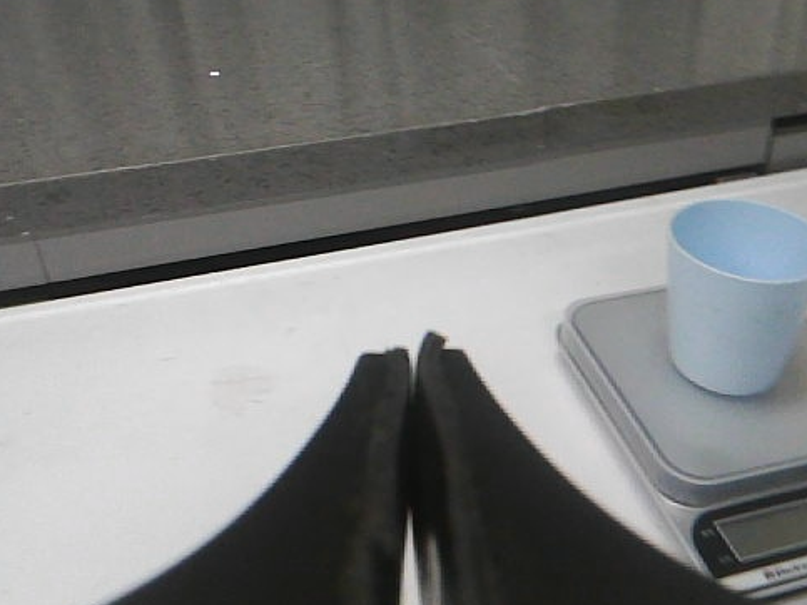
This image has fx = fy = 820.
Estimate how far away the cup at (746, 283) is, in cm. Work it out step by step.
True span ≈ 10.2 cm
Edges: (743, 395), (749, 203)
Span in pixels = √((749 − 743)² + (395 − 203)²) = 192 px
Distance = focal length × true span ÷ span in pixels = 820 × 10.2 ÷ 192 = 43.6 cm
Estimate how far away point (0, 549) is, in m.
0.41
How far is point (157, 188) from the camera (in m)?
0.56
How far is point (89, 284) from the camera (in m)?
0.60
